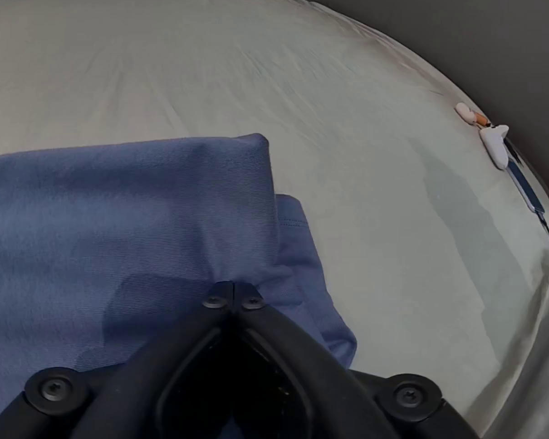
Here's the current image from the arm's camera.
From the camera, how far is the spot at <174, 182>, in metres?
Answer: 0.122 m
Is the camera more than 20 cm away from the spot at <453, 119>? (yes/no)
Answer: yes
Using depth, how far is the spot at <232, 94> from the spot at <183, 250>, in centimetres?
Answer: 17.2 cm
